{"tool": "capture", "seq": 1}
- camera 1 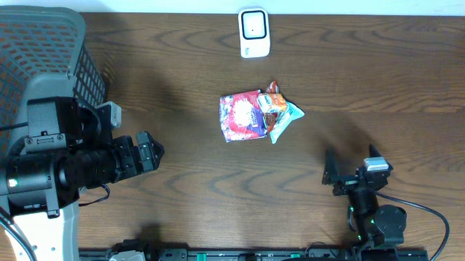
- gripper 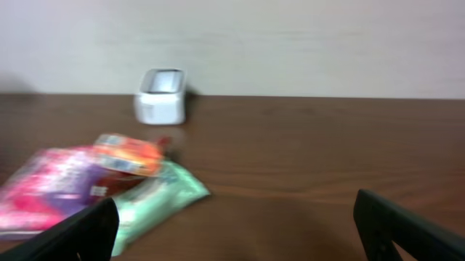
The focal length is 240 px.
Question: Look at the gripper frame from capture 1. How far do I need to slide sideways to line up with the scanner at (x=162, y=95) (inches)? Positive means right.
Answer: -5.4

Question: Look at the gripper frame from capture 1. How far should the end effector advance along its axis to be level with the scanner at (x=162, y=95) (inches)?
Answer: 14.8

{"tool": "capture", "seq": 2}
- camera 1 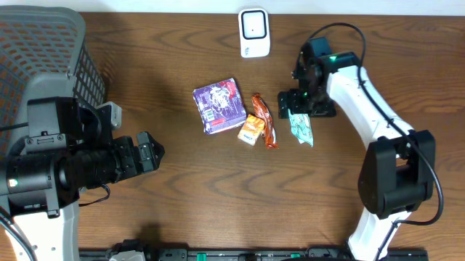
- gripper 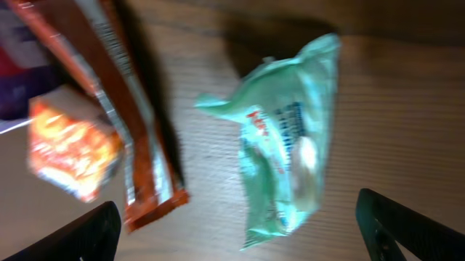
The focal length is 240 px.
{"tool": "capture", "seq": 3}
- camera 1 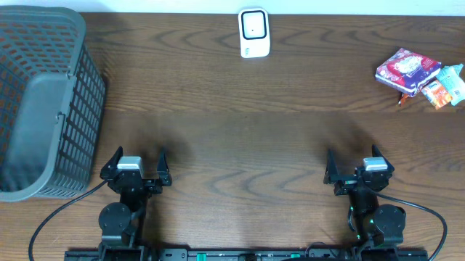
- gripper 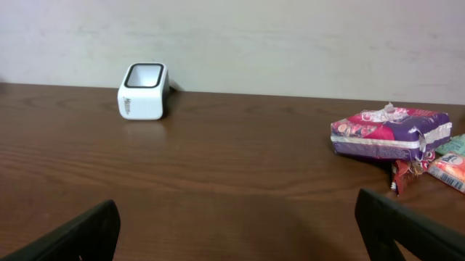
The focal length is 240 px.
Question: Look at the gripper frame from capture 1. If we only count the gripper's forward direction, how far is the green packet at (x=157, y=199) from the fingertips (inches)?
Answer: 5.6

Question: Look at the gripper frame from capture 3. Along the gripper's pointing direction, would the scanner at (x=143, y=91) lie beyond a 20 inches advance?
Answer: No.

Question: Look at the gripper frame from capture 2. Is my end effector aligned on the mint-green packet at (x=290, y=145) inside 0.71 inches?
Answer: No.

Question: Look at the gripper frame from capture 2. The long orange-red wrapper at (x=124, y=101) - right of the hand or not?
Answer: No.

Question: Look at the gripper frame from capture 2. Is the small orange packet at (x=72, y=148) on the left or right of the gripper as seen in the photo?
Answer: left

